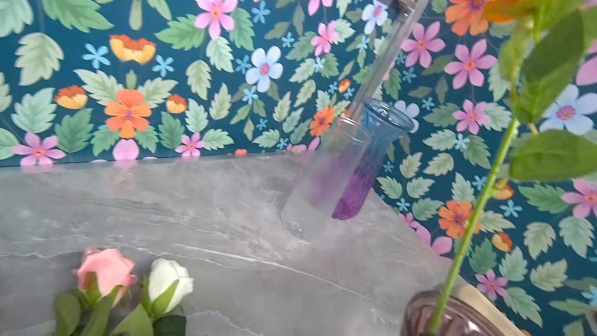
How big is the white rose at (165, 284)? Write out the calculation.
Physical size ≈ 4.7 cm
Edge pixels: (151, 269), (180, 301)
Size in the image = √((180 − 151)² + (301 − 269)²) = 43 px
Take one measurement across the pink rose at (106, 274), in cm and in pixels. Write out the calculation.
Physical size ≈ 5.4 cm
Edge pixels: (82, 260), (128, 286)
Size in the image = √((128 − 82)² + (286 − 260)²) = 53 px
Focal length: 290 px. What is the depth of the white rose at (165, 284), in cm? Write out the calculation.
Distance = focal length × physical size ÷ size in the image = 290 × 4.7 ÷ 43 = 31.7 cm
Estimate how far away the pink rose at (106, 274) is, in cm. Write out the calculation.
Distance = focal length × physical size ÷ size in the image = 290 × 5.4 ÷ 53 = 29.5 cm
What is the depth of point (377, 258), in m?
0.57
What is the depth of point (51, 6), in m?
0.36
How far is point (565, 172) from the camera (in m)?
0.16
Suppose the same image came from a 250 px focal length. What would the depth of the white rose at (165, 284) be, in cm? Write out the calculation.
Distance = focal length × physical size ÷ size in the image = 250 × 4.7 ÷ 43 = 27.3 cm
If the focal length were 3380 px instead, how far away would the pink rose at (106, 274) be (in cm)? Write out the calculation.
Distance = focal length × physical size ÷ size in the image = 3380 × 5.4 ÷ 53 = 344.4 cm
